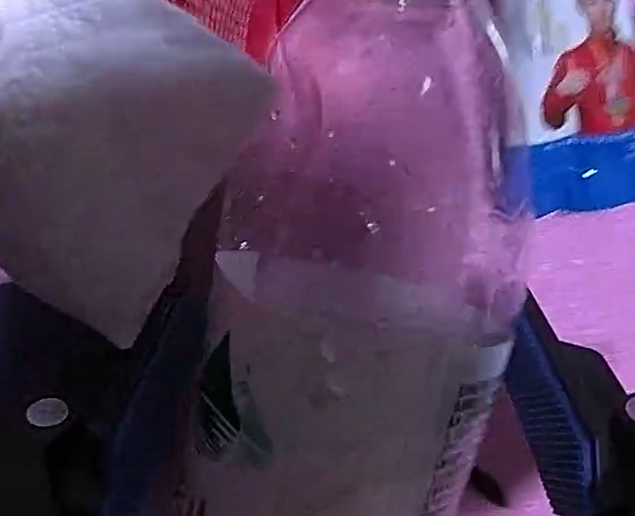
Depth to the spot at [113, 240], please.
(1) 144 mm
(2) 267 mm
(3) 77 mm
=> (3)
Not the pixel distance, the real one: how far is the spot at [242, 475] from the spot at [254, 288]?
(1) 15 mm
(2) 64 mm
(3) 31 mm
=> (3)
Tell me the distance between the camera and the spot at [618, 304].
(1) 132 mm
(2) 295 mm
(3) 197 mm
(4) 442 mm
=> (1)
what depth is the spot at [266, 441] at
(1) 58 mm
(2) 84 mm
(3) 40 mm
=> (2)
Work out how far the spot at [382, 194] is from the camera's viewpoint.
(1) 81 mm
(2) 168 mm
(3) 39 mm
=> (1)
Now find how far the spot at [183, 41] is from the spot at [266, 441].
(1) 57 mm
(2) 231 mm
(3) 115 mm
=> (1)
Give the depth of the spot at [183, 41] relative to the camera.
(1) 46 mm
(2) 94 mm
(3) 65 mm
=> (3)
